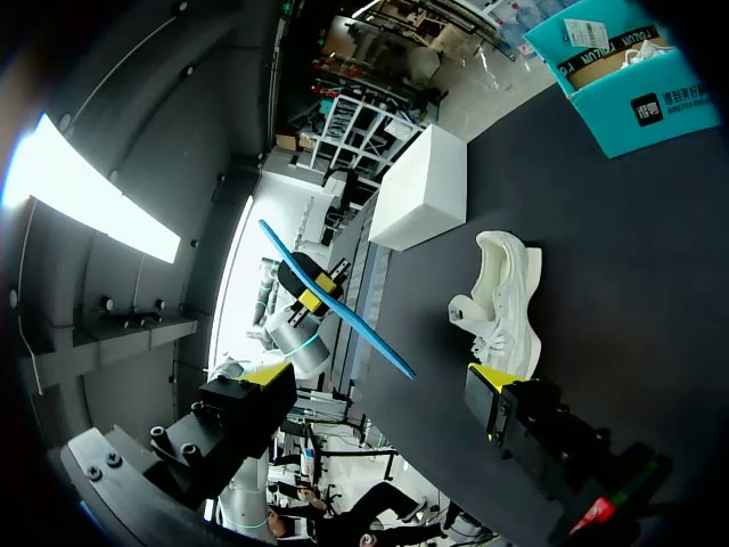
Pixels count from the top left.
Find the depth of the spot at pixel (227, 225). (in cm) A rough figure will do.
410 cm
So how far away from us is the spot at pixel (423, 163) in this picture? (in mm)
597 mm
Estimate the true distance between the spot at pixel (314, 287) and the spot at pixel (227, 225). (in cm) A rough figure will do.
507 cm
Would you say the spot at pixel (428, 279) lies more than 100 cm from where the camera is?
No
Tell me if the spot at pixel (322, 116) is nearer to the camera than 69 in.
No
